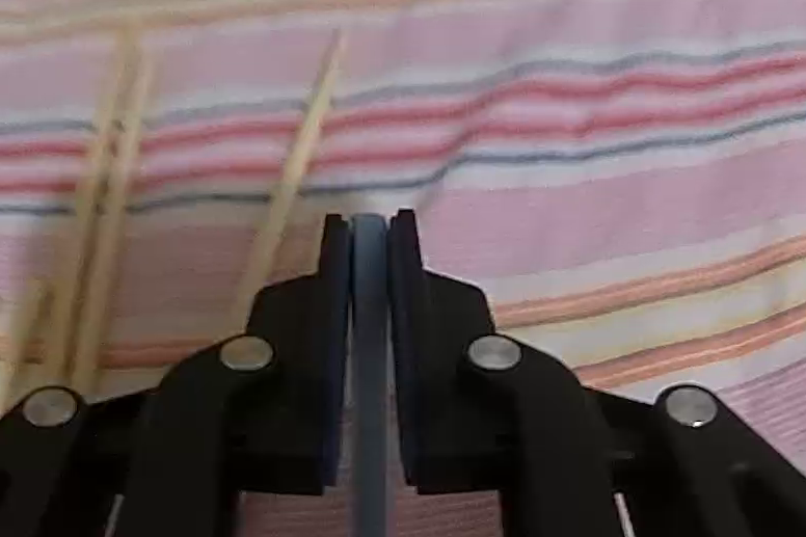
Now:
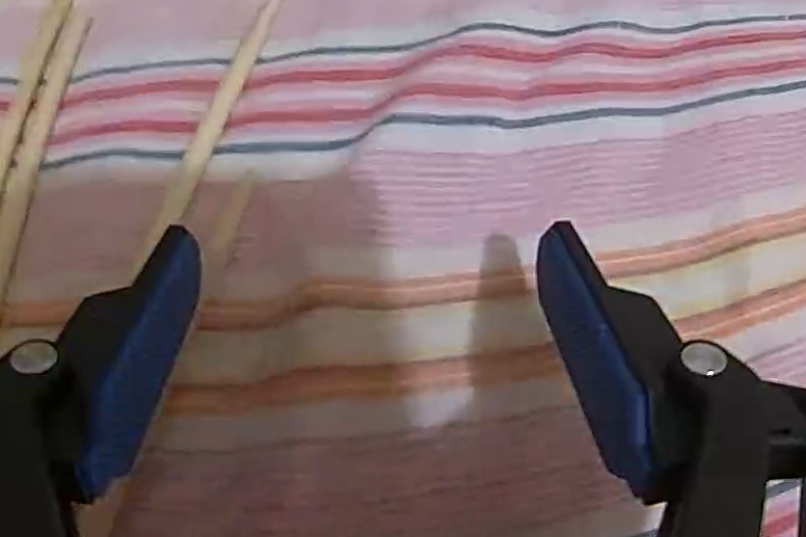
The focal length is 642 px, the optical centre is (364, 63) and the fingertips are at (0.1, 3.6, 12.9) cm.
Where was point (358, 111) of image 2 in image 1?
[430, 151]
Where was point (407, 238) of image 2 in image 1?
[483, 269]
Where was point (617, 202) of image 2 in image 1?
[670, 227]
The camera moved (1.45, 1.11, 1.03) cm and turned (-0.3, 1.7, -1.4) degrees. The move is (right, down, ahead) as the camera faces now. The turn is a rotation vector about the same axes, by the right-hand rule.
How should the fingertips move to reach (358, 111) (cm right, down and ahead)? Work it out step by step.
In image 1: (430, 151)
Lens distortion: small
Without the rotation = (430, 151) rotated by (0.3, -1.7, 1.4) degrees = (409, 149)
Disparity in x = 409 - 358 = 51 px
Pixels from centre = 409 - 364 = 45 px
Depth = (focal length * move right - pixels from centre * move ahead) / disparity = (642 * 1.45 - 45 * 1.03) / 51 = (930.9 - 46.35) / 51 = 884.55 / 51 = 17.3 cm
Right of the camera = (x - centre x) * depth / focal length = (358 - 364) * 17.3 / 642 = -0.2 cm
Down from the camera = (y - centre y) * depth / focal length = (111 - 63) * 17.3 / 642 = 1.3 cm
Offset = (right, down, depth) - fingertips = (-0.2, 1.3, 17.3) - (0.1, 3.6, 12.9) = (-0.3, -2.3, 4.4) cm
Is that point where the fingertips would close? no
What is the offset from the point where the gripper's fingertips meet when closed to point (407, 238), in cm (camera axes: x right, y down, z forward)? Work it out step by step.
In image 1: (483, 269)
Lens distortion: too large to triangulate
Depth by eye ≈ 14.4 cm
Right of the camera = (x - centre x) * depth / focal length = (407 - 364) * 14.4 / 642 = 1.0 cm
Down from the camera = (y - centre y) * depth / focal length = (238 - 63) * 14.4 / 642 = 3.9 cm
Offset = (right, down, depth) - fingertips = (1.0, 3.9, 14.4) - (0.1, 3.6, 12.9) = (0.9, 0.3, 1.5) cm
Is that point where the fingertips would close? maybe
